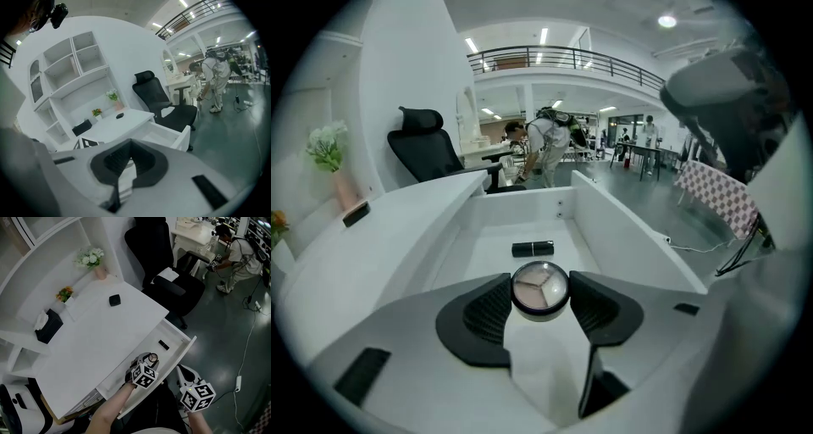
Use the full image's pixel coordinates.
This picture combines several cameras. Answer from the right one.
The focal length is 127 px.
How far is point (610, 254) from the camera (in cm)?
15.8
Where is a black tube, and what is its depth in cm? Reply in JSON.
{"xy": [532, 248], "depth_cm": 21.4}
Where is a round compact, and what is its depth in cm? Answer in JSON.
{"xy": [540, 291], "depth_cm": 8.5}
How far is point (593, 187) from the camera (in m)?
0.19
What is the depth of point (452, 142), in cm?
101.7
